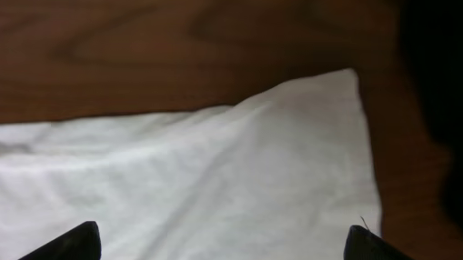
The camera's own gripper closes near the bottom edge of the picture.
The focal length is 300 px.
Input: how much the gripper must go left-right, up-down and front-back for touching the black garment near column 458, row 15?
Output: 6.7 inches to the right, 2.6 inches up, 6.3 inches forward
Input: In the approach direction, what's the distance between the fingertips and the white cloth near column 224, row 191?
Output: Around 5.2 inches
